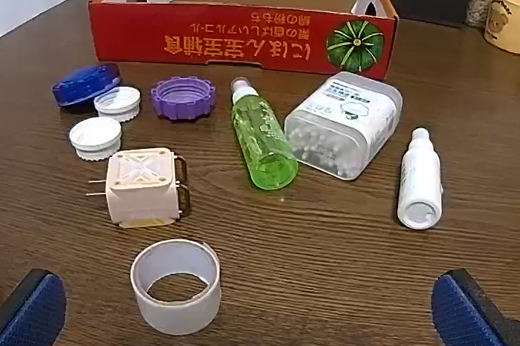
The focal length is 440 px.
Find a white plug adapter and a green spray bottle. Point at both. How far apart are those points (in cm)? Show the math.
White plug adapter: at (142, 189), depth ≈ 24.9 cm
Green spray bottle: at (262, 134), depth ≈ 30.3 cm
Gap across the image ≈ 7.8 cm
Depth gap = 30.3 - 24.9 = 5.4 cm
Straight-line distance = √(gap across the image² + depth gap²) = √(7.8² + 5.4²) = 9.5 cm
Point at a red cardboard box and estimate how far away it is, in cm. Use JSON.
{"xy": [242, 41], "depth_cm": 44.4}
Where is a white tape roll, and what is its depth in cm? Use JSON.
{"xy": [178, 286], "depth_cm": 22.8}
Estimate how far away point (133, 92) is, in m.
0.379
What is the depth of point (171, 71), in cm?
45.4
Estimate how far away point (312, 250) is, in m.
0.253
